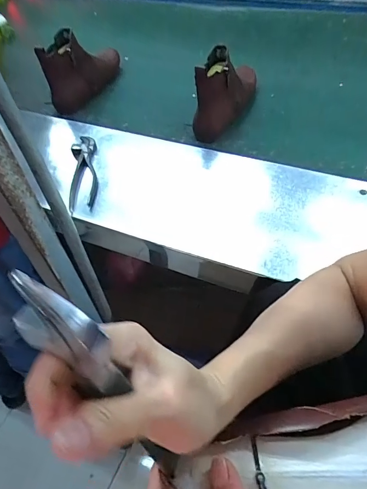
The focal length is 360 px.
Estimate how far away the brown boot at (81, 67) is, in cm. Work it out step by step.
Edges: (51, 100), (118, 52)
Real size ≈ 19.4 cm
Size in pixels = √((118 - 51)² + (100 - 52)²) = 82 px
Distance from the camera = focal length × real size / size in pixels = 360 × 19.4 / 82 = 85.2 cm
